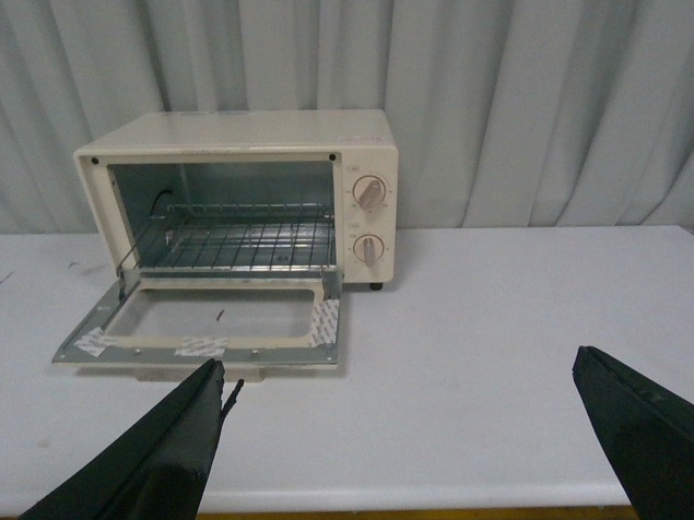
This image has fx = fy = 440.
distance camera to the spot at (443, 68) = 59.9 cm.
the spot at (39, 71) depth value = 58.6 cm.
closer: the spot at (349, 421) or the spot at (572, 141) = The spot at (349, 421).
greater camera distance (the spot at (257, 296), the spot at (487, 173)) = The spot at (487, 173).
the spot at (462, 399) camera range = 42.7 cm.
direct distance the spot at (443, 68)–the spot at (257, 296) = 39.9 cm.
